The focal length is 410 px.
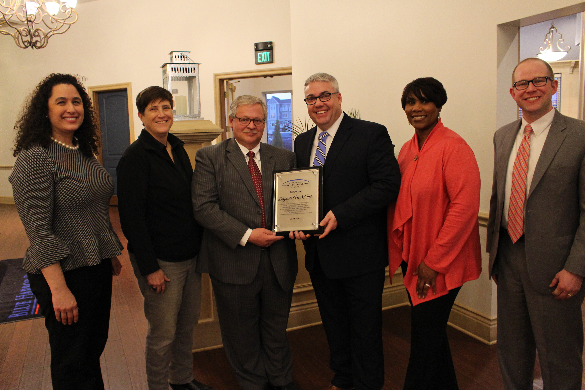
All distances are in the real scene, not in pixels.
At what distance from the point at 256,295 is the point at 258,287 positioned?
0.19 ft

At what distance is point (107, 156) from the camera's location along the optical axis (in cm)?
801

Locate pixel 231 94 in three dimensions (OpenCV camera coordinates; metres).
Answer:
(-1.07, -1.75, 7.09)

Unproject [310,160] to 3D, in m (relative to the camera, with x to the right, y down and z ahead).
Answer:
(0.09, -0.17, 2.03)

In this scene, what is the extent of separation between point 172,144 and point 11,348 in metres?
2.05

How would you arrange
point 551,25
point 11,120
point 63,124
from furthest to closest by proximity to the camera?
point 11,120 → point 551,25 → point 63,124

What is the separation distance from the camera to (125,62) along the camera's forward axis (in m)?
7.23

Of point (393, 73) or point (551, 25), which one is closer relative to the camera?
point (393, 73)

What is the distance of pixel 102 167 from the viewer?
1.72m

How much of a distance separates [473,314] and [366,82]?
203cm

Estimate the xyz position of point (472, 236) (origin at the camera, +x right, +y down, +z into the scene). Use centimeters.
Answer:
(79, 18, 179)

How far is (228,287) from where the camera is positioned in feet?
6.46

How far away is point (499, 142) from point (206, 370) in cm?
203

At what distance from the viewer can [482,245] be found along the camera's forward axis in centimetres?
268

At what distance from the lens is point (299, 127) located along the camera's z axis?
14.3 feet

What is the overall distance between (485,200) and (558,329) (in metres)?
1.15

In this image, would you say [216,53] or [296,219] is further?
[216,53]

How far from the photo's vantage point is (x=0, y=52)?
27.2 feet

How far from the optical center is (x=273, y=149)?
2059mm

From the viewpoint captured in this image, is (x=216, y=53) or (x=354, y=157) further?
(x=216, y=53)

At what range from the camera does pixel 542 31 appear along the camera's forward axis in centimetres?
580

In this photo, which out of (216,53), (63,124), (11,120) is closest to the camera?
(63,124)

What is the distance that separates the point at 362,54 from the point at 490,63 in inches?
50.3
